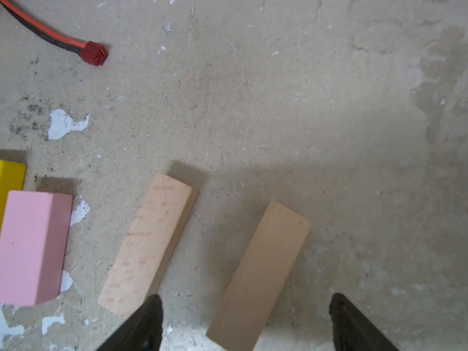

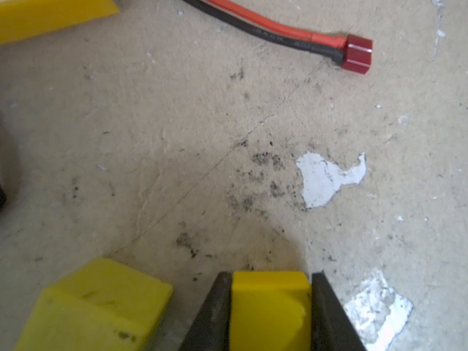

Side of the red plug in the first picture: left.
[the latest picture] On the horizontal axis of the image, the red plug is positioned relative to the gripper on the right.
